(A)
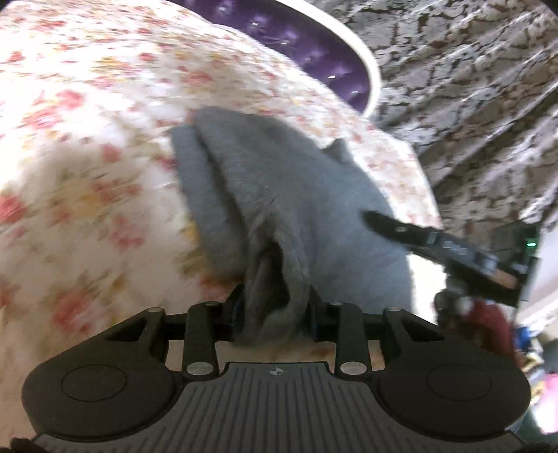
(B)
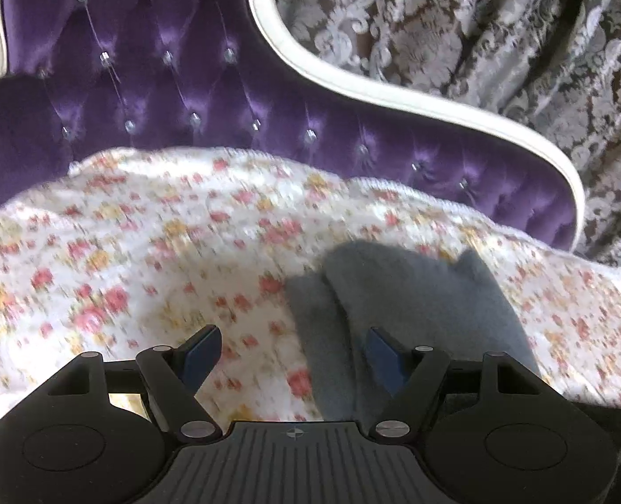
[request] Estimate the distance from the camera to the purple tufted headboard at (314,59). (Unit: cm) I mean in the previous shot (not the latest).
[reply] The camera is 59.6 centimeters from the purple tufted headboard at (314,59).
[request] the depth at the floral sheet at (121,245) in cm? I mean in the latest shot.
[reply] It's 28.2 centimeters away.
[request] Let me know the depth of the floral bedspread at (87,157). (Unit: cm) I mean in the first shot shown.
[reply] It's 13.8 centimeters away.
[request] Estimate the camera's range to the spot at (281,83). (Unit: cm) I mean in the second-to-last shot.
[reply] 44.9 centimeters, roughly.
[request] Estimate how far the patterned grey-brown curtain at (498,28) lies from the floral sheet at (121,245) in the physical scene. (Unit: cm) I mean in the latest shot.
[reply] Straight line: 62.1 centimeters.
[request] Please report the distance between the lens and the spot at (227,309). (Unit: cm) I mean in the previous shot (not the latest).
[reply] Maybe 10.3 centimeters.
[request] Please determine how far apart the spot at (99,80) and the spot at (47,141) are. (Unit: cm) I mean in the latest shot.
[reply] ~11.7 centimeters
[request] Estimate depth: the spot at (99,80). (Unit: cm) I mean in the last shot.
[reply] Maybe 36.3 centimeters.
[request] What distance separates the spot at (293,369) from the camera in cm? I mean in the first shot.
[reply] About 6.3 centimeters from the camera.
